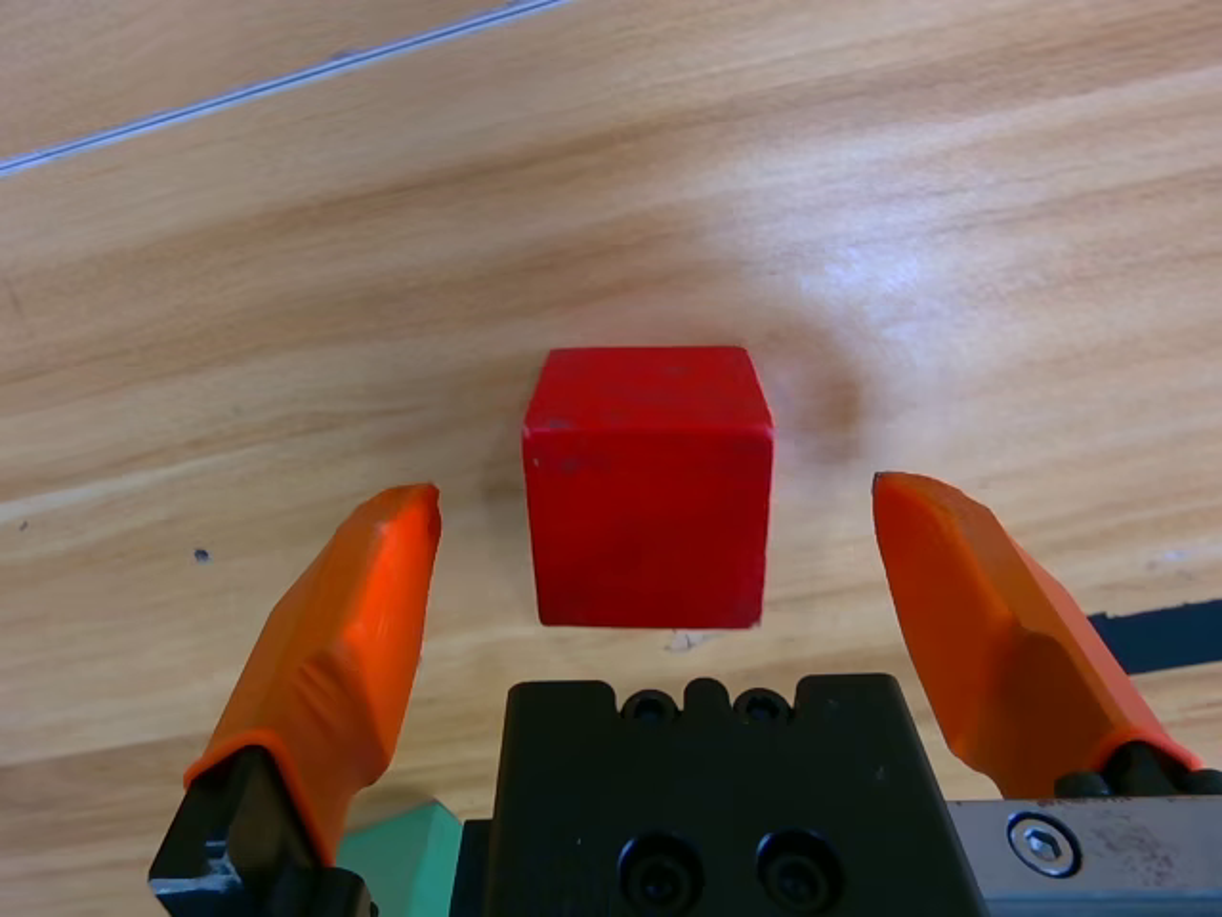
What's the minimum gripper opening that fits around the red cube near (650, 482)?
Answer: Approximately 3.9 cm.
